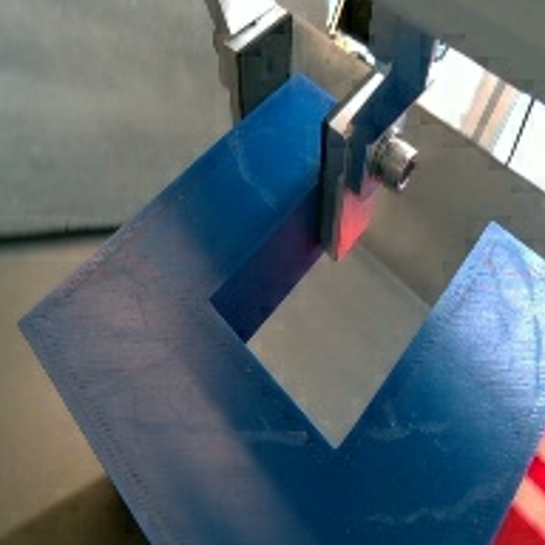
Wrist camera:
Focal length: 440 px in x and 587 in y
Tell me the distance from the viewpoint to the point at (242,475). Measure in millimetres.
88 millimetres.
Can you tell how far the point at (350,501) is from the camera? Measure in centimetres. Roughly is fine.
9 centimetres.
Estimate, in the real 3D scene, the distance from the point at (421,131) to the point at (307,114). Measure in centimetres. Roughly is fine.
45 centimetres.
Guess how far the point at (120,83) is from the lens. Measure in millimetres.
356 millimetres.
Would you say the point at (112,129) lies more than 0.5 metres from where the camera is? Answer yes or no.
No.
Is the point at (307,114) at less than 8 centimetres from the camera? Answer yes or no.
No.
